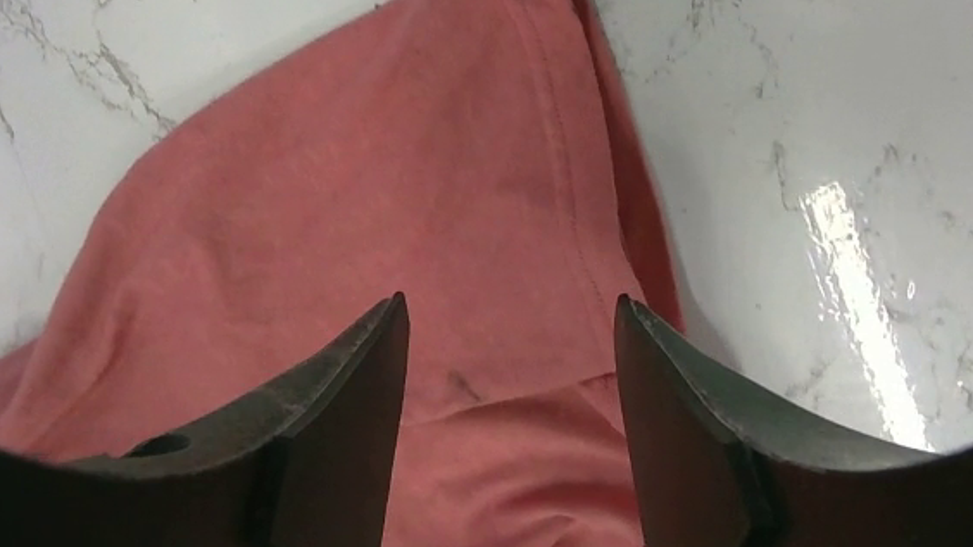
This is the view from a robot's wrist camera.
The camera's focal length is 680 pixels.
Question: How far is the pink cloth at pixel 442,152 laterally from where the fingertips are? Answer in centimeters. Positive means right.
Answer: -2.3

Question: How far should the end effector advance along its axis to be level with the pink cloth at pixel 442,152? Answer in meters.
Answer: 0.089

